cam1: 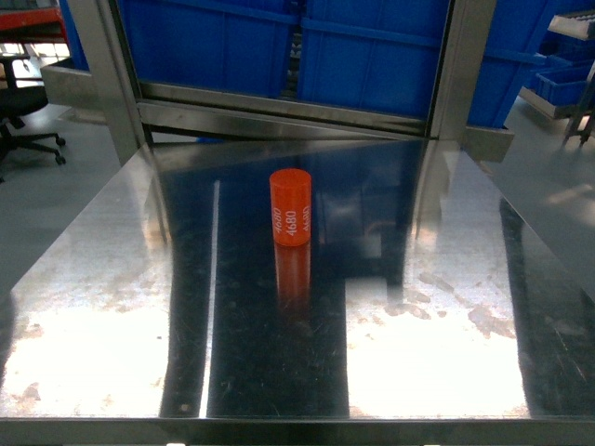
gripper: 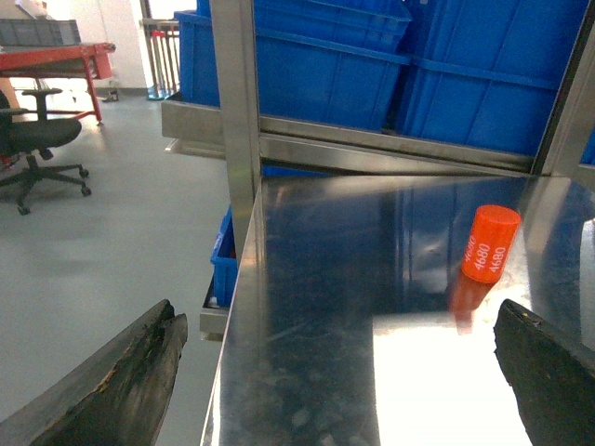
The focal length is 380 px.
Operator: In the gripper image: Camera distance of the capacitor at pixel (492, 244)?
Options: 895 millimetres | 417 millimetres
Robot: 417 millimetres
